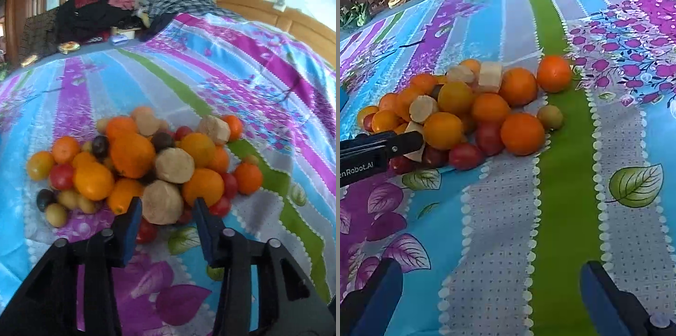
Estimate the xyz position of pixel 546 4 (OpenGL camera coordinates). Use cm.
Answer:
(7.7, 31.7, -49.0)

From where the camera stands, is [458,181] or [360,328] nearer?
[360,328]

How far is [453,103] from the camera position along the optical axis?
27.2 centimetres

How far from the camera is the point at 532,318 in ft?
0.514

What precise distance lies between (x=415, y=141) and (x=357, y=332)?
0.644 feet

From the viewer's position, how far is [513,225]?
0.211m

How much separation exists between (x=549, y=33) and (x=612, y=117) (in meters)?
0.223

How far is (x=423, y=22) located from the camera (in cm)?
67.2

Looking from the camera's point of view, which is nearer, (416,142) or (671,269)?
(671,269)

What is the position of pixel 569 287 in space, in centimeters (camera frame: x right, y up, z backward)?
(3.8, -7.2, -16.2)

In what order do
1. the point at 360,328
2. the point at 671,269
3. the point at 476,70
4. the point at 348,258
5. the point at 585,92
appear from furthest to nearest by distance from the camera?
the point at 476,70, the point at 585,92, the point at 348,258, the point at 671,269, the point at 360,328

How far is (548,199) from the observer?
217 mm

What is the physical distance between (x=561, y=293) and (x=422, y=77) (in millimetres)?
287

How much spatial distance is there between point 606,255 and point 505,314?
0.074 metres

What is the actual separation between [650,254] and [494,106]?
0.633 ft

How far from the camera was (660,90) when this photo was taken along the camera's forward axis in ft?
0.816

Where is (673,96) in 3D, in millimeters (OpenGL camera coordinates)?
(147, 65, -218)

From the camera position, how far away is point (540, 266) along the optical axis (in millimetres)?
176

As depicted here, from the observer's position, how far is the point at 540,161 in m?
0.243

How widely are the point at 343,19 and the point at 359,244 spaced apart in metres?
1.153

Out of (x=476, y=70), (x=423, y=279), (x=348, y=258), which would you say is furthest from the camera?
(x=476, y=70)

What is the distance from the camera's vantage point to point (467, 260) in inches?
7.76

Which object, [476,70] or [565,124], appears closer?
[565,124]
